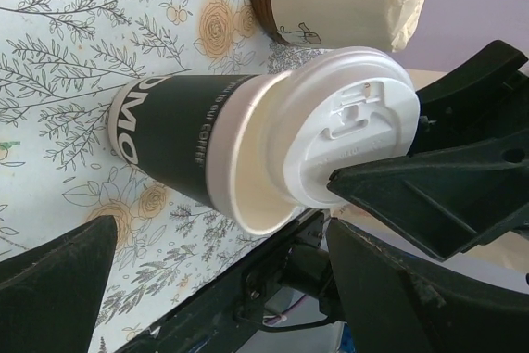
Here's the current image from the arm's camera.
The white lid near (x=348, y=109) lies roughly 78 mm from the fingertips.
